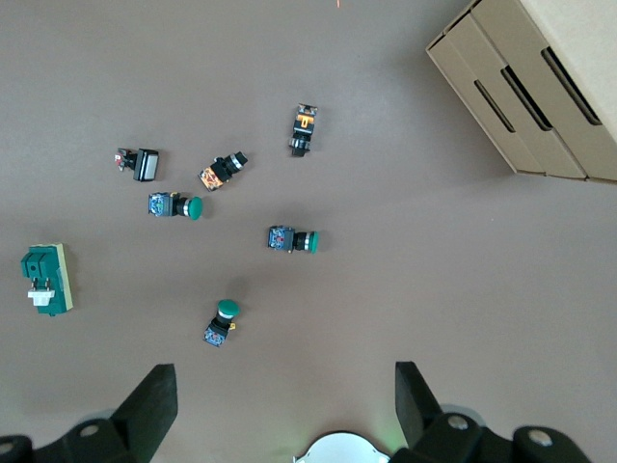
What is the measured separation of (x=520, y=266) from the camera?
62.7 cm

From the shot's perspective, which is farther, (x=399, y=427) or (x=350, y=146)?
(x=399, y=427)

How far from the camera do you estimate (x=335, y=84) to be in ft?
1.880

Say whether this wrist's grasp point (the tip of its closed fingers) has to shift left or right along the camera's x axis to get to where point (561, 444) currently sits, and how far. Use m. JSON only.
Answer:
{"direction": "right", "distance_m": 0.073}

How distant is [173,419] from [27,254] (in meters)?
0.632

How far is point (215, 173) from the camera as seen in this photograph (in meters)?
0.583

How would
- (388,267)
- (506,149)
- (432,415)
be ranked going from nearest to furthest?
(432,415)
(506,149)
(388,267)

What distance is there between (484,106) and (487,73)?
78mm

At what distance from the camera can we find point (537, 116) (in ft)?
1.380

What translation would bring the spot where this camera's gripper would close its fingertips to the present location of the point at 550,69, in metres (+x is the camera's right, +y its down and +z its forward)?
(0.237, -0.213, 0.183)

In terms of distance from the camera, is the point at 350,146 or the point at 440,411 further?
the point at 350,146

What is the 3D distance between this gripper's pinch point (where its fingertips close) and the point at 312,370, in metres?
0.555

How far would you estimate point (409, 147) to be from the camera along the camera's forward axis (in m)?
0.591

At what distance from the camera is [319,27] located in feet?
1.824

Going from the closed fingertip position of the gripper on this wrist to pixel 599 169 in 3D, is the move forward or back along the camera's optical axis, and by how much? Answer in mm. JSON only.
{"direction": "forward", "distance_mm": 226}

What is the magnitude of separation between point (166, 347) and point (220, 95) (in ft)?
1.491

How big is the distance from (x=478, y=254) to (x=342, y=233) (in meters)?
0.231

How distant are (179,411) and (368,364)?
37.4 cm

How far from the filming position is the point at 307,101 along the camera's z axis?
0.580m

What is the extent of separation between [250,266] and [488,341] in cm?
44.2

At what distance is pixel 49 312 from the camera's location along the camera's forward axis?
638 millimetres

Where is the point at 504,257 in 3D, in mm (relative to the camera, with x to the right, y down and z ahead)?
(326, 40, 624)

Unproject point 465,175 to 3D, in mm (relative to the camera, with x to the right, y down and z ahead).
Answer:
(248, -93, 597)

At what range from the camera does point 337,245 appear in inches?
24.81

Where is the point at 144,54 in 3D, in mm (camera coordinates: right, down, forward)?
(-258, -277, 573)

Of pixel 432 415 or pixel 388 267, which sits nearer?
pixel 432 415

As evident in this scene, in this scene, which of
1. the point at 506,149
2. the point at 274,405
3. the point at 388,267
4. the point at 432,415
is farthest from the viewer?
the point at 274,405
